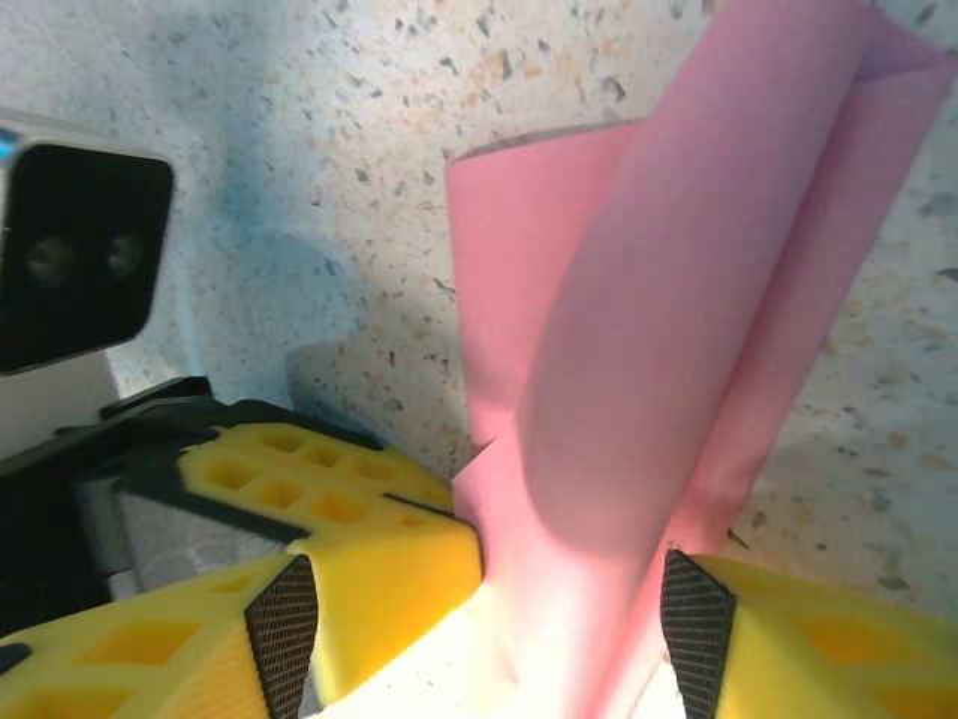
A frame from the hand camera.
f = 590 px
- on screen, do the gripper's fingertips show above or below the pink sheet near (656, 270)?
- Below.
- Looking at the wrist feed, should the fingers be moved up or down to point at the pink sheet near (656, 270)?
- Up.
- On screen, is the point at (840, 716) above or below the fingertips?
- Below.
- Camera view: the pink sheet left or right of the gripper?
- Right.
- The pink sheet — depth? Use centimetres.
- Around 8 cm.
